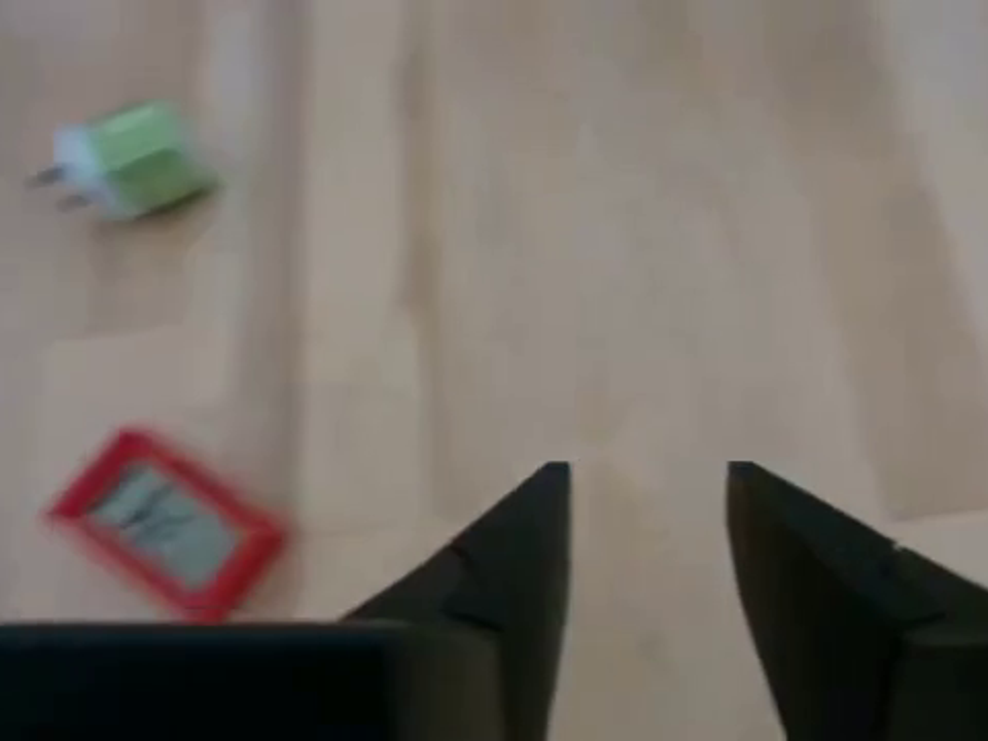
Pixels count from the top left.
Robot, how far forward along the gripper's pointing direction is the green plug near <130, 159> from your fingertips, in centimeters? 14.4 centimeters.
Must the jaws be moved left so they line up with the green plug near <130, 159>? yes
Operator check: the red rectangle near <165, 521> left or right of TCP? I'd say left.
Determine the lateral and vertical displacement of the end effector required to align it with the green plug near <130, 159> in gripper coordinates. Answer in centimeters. It's 16.8 centimeters left and 4.4 centimeters up.
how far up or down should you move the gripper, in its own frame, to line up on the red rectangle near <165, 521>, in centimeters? You'd move 5.8 centimeters down.
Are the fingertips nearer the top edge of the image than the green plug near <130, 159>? No.
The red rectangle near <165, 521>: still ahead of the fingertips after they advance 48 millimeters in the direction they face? yes
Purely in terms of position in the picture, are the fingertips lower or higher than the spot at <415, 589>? In the picture, the fingertips appear higher than the spot at <415, 589>.
